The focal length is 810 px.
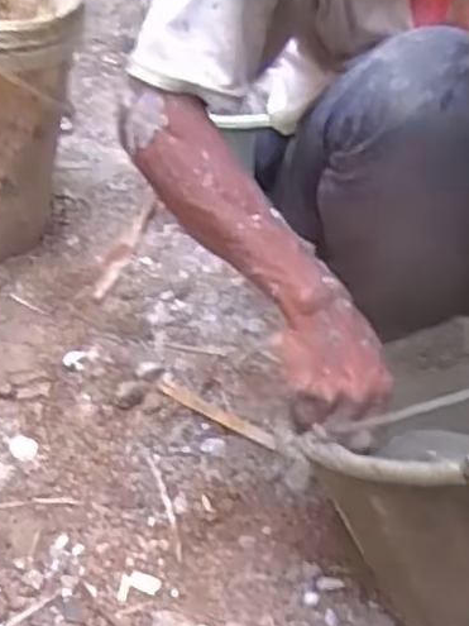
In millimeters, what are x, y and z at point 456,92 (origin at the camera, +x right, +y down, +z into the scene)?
(167, -165, 674)

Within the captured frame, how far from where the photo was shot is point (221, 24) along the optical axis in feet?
2.482

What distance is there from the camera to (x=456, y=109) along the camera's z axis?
0.686m

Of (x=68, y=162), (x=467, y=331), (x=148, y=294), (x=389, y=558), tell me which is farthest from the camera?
(x=68, y=162)

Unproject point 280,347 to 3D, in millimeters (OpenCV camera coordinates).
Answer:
(40, 32, 744)

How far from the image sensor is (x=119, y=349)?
3.473 feet

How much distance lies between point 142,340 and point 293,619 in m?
0.450

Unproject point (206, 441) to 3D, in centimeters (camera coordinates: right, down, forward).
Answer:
(-3.2, 15.0, 93.2)

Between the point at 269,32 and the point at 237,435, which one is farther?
the point at 237,435

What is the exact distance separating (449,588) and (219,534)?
25.9 cm

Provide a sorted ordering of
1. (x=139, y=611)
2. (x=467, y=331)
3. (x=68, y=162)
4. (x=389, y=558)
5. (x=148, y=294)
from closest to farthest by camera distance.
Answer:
(x=389, y=558), (x=139, y=611), (x=467, y=331), (x=148, y=294), (x=68, y=162)

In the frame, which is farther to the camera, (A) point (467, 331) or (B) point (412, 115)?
(A) point (467, 331)

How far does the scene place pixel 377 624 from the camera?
0.755 metres

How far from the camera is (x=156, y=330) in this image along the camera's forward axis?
1092 mm

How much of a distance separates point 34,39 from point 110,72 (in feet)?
2.367

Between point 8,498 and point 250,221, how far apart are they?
0.399 m

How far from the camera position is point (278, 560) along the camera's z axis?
0.809 metres

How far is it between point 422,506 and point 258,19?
434 millimetres

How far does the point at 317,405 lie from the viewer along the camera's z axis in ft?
2.420

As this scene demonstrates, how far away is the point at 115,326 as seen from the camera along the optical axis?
1095 millimetres

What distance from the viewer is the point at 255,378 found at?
101.9 centimetres

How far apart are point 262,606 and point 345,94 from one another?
473mm

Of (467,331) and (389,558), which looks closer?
(389,558)
